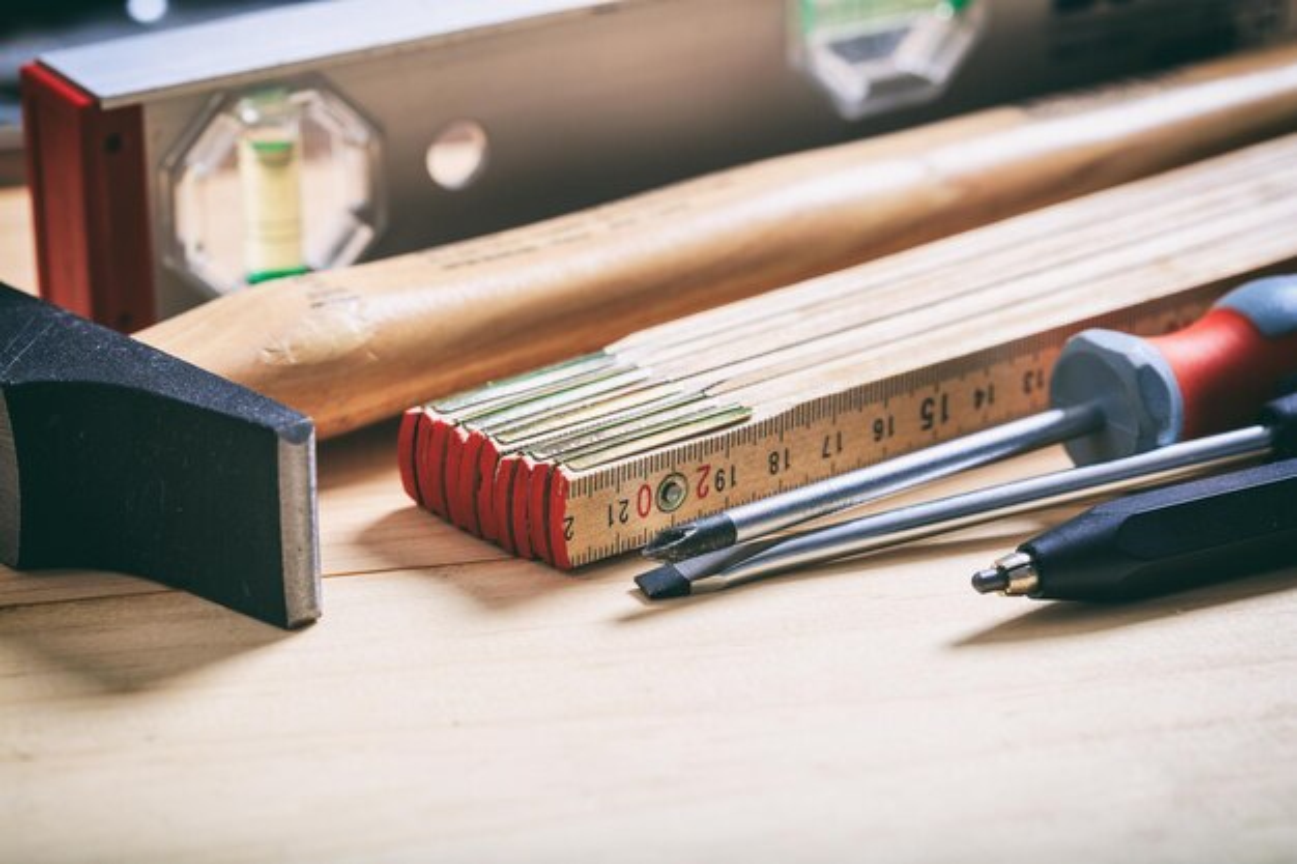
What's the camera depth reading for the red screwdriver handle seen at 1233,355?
56.7cm.

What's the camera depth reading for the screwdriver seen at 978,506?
54.2cm.

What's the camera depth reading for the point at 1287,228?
62.5cm.

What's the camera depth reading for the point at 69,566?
54.5cm.

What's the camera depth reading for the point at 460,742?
49.0cm.

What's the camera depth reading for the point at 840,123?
70.0cm.

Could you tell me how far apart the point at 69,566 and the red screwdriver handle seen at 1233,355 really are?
20.8cm.

